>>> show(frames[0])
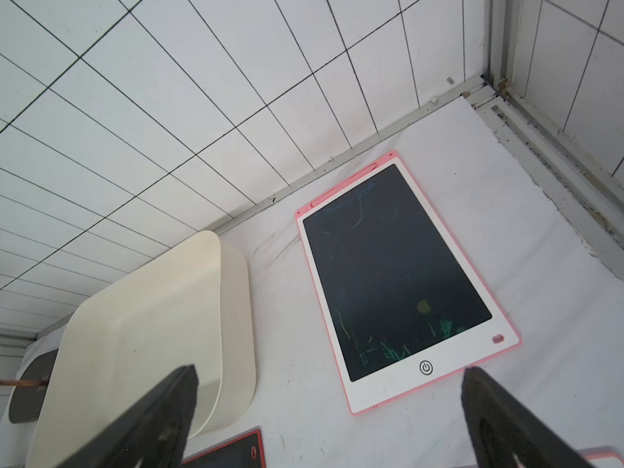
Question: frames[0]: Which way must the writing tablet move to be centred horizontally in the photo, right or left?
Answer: left

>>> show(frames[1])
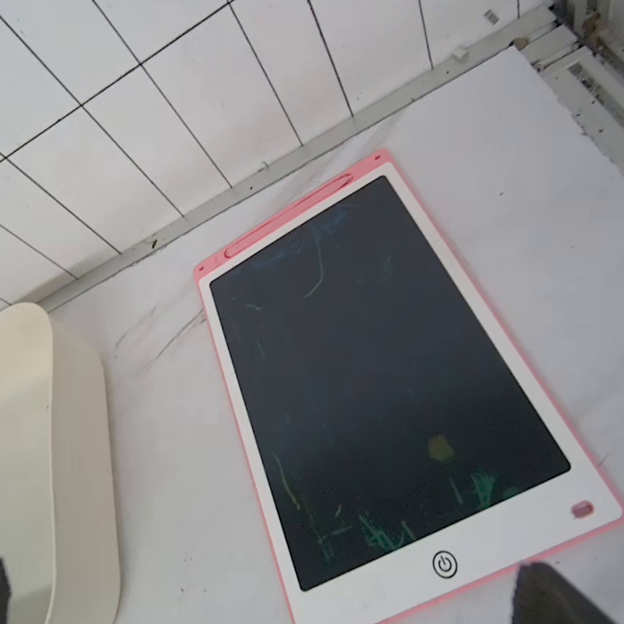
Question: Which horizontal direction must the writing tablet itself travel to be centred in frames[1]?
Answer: left

